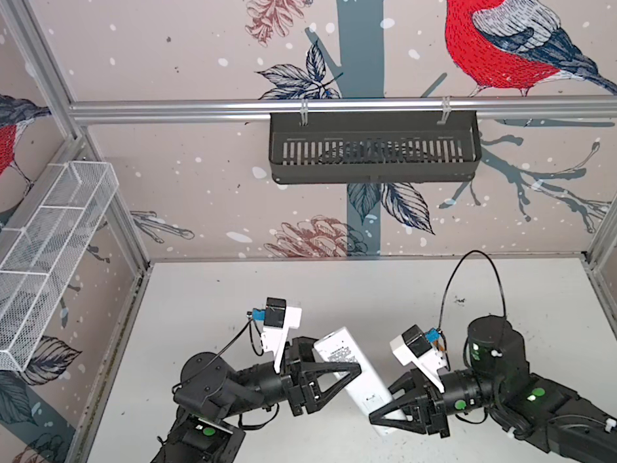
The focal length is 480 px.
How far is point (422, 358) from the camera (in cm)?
63.3
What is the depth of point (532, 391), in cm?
61.5
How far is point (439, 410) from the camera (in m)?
0.623
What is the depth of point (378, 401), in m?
0.661
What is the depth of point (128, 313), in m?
1.220
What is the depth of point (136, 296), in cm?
125.8
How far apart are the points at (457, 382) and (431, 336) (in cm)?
8.1
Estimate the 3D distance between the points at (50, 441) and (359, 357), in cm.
68.3
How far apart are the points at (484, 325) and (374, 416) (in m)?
0.195
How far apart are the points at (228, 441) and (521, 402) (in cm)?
37.8
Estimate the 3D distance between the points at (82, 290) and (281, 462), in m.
0.582
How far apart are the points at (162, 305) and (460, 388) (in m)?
0.805
